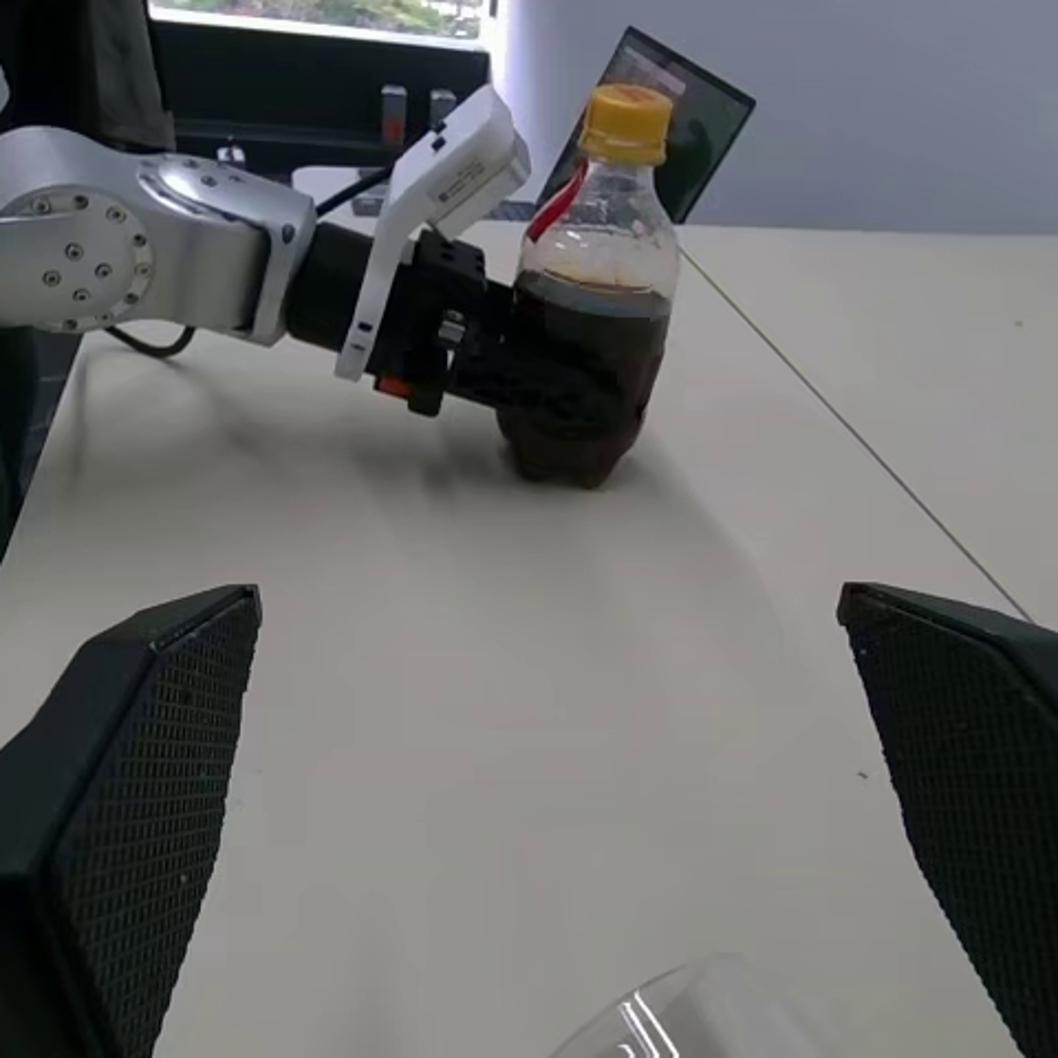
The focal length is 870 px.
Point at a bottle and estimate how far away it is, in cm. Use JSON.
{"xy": [598, 270], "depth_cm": 32.9}
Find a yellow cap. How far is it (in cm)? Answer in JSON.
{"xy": [629, 115], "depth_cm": 30.9}
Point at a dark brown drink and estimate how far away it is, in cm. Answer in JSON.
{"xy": [602, 329], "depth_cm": 33.7}
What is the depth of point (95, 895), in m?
0.061
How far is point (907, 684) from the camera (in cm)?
8.9
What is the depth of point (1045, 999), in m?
0.068
